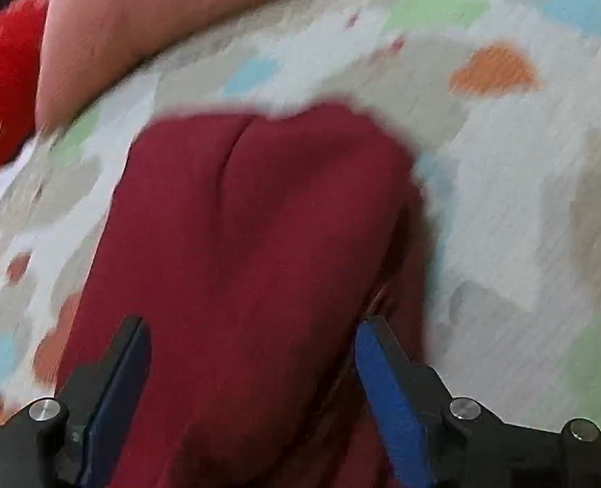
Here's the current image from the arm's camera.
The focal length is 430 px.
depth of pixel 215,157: 22 centimeters
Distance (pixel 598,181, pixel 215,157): 21 centimeters
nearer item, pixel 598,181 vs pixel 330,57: Pixel 598,181
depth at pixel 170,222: 23 centimeters
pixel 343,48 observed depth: 33 centimeters
